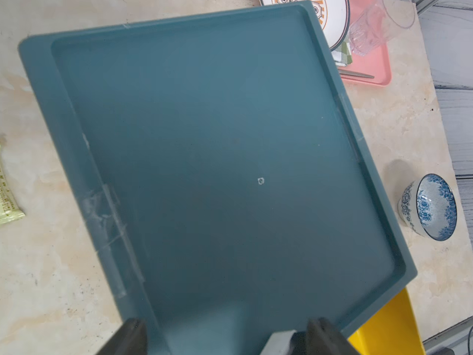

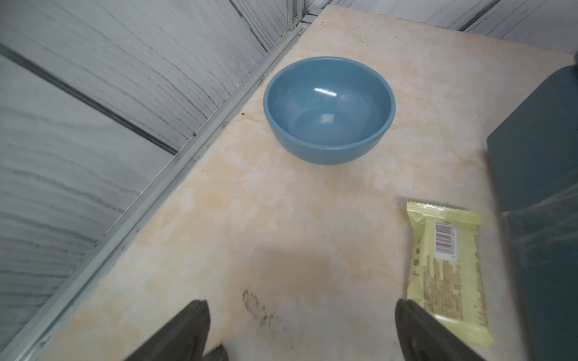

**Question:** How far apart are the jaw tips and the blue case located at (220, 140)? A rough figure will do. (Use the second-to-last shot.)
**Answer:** approx. 86mm

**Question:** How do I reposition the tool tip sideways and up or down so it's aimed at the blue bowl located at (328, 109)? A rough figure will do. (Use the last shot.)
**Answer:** 38mm to the right, then 61mm up

